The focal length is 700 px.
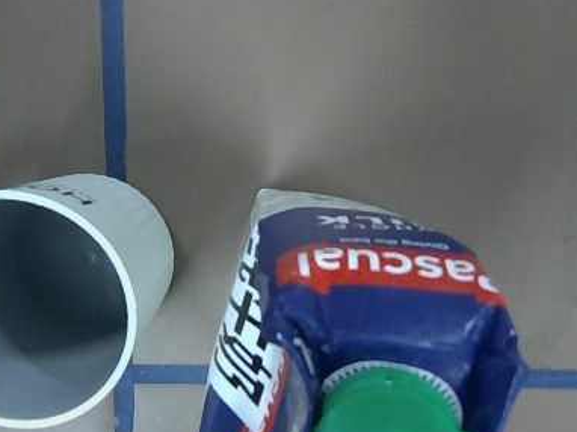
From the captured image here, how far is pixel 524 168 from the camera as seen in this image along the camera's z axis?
319mm

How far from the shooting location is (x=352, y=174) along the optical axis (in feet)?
1.049

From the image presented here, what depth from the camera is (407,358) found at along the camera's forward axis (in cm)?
14.6

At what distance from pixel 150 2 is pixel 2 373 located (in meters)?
0.166

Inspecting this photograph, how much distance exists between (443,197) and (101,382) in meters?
0.170

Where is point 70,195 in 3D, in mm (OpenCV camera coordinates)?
(-76, -7, 246)

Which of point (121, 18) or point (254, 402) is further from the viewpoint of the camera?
point (121, 18)

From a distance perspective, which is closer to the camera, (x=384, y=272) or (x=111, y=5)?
(x=384, y=272)

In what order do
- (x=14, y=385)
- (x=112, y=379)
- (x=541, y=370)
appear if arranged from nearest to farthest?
(x=112, y=379) → (x=14, y=385) → (x=541, y=370)

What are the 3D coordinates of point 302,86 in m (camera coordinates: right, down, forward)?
(0.006, -0.057, 0.314)

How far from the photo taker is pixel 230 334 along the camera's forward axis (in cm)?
18.2

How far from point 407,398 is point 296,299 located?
30 millimetres

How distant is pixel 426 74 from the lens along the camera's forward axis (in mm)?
313

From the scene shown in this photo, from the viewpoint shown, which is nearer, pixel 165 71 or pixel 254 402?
pixel 254 402

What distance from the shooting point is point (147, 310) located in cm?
25.3

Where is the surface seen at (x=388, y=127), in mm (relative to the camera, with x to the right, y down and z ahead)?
(45, -39, 317)

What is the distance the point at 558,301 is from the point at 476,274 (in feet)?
0.623

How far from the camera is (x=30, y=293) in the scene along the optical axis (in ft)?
1.059

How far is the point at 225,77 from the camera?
31.3cm

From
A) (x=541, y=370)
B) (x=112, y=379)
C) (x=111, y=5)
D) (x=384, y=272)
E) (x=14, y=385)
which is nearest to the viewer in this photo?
(x=384, y=272)

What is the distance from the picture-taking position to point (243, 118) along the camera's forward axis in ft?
1.036

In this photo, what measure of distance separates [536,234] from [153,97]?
184mm

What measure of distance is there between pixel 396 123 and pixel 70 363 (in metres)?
0.175
